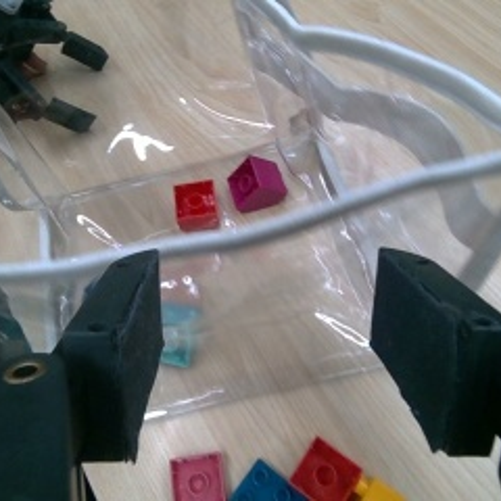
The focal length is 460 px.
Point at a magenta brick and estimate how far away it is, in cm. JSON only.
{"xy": [257, 184], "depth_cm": 34.1}
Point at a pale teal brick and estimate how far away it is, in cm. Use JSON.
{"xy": [178, 335], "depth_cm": 32.3}
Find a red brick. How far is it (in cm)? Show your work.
Pixel: (197, 205)
Opposite edges: (174, 210), (215, 203)
Span in the image = √((215 - 174)² + (210 - 203)²) = 42 px
True span ≈ 3.2 cm
Distance from the camera = focal length × true span / span in the image = 460 × 3.2 / 42 = 35.0 cm
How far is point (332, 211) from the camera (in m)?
0.13
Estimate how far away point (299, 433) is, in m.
0.29
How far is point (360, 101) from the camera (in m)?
0.20
